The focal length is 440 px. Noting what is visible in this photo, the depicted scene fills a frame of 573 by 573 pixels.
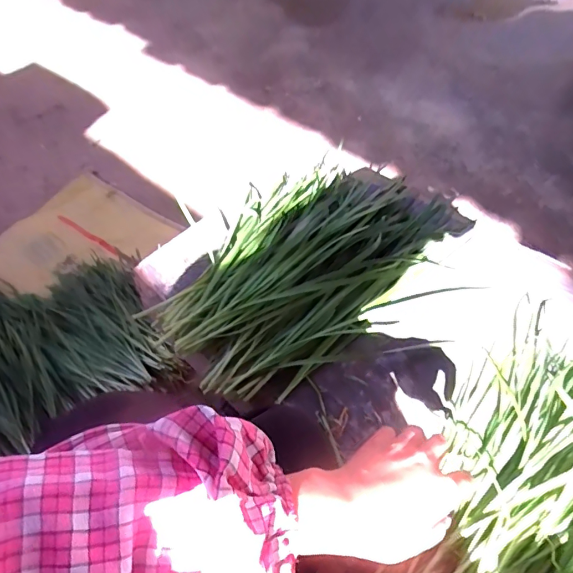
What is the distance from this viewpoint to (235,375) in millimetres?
497

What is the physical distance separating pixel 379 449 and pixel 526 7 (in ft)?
7.310

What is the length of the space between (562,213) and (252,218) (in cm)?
78.7

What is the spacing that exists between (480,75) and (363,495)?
1616mm

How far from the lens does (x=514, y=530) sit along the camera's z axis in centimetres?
38.2

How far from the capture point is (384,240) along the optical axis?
609 millimetres

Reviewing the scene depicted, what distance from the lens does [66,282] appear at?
103.6cm

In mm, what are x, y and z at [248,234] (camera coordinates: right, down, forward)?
(-53, -73, 617)

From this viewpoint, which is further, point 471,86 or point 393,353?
point 471,86

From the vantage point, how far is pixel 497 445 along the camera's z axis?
1.464 feet

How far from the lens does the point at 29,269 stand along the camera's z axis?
1.102 m

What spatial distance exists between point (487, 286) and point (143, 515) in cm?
51.7

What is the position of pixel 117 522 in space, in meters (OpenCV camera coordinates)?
(-0.074, 0.104, 0.194)

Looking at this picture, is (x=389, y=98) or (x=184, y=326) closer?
(x=184, y=326)

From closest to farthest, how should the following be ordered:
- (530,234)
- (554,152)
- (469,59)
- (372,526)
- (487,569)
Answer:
(372,526)
(487,569)
(530,234)
(554,152)
(469,59)

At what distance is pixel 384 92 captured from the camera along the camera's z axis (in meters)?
1.470

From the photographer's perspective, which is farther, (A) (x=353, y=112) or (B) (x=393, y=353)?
(A) (x=353, y=112)

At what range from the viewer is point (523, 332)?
53.4 cm

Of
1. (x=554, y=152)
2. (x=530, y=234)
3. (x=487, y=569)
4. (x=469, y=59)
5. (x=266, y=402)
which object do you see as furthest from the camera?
(x=469, y=59)

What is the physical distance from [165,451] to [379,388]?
1.077 feet

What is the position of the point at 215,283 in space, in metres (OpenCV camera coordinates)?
(-0.088, -0.004, 0.549)

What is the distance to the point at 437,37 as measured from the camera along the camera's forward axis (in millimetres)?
1663

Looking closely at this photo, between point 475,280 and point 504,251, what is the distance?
78 millimetres
